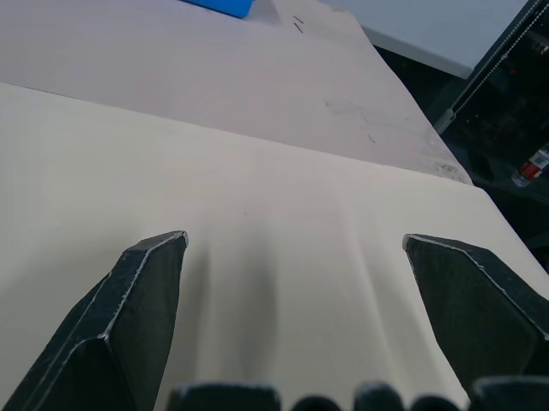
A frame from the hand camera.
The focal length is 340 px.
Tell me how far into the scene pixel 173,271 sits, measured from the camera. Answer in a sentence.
Measured from the camera, pixel 173,271 is 3.5 inches away.
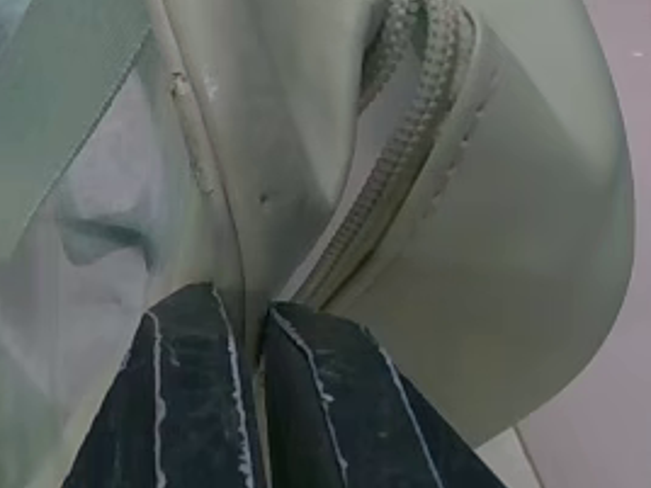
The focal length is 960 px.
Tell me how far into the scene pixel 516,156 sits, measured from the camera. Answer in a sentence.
Measured from the camera, pixel 516,156 is 4.4 inches away.
